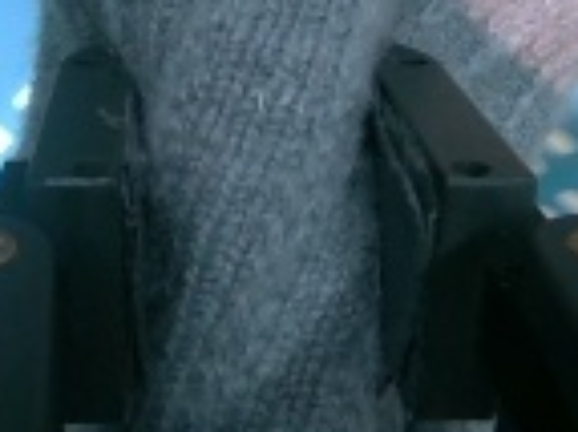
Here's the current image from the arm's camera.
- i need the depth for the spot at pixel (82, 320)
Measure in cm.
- 7.8 centimetres
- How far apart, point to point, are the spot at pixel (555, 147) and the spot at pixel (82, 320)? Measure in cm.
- 13.9 centimetres
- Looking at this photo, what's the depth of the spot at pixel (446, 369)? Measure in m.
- 0.085 metres
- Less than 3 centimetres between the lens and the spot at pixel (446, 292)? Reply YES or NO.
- NO
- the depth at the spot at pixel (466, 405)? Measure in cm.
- 8.8 centimetres
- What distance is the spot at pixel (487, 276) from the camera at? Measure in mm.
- 81 millimetres
